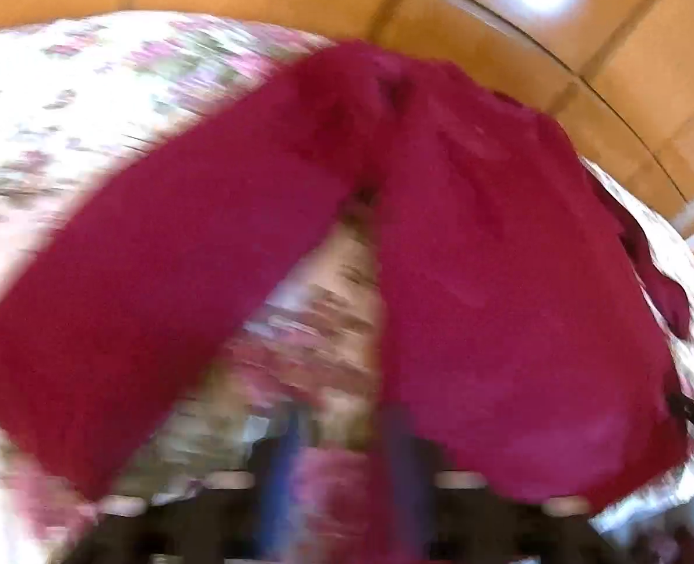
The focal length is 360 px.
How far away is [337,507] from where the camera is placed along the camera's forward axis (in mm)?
111

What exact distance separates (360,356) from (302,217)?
0.253 ft

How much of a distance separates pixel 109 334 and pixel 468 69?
2.043ft

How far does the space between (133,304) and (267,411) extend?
6.8cm

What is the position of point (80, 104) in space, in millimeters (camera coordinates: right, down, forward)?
(-186, -133, 180)

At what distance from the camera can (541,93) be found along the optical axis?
1.779ft

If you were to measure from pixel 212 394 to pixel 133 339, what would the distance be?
0.038m

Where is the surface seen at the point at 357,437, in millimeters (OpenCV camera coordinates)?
(4, 60, 130)

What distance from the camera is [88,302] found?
117 mm

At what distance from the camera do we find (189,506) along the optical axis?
6.2 cm

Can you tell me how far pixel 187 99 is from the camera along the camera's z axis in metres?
0.221

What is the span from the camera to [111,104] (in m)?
0.190

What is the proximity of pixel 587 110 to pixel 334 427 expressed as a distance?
78.4cm

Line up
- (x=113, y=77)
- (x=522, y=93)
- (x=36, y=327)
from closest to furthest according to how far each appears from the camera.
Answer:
(x=36, y=327)
(x=113, y=77)
(x=522, y=93)

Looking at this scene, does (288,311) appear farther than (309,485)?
Yes

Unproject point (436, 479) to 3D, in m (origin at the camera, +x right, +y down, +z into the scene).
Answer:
(0.021, 0.046, 0.074)

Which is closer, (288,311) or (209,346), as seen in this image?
(209,346)

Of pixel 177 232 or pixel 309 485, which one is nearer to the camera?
pixel 309 485

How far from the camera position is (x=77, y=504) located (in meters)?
0.078

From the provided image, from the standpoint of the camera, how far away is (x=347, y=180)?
0.209 m

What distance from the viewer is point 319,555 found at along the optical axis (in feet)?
0.325

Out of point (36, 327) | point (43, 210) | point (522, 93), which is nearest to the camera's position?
point (36, 327)
